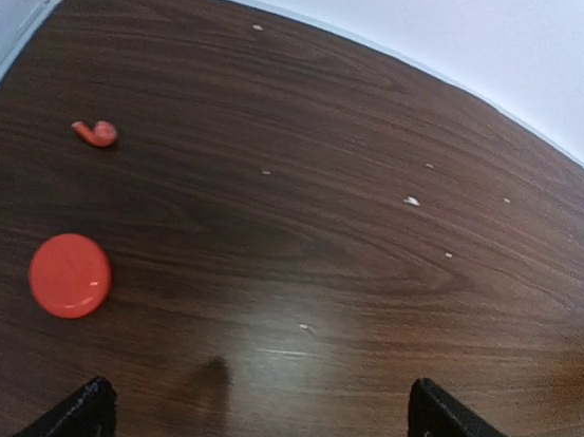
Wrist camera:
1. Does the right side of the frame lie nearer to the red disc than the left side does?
no
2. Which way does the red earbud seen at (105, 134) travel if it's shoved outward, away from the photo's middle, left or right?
left
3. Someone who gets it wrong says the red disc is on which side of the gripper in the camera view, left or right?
right
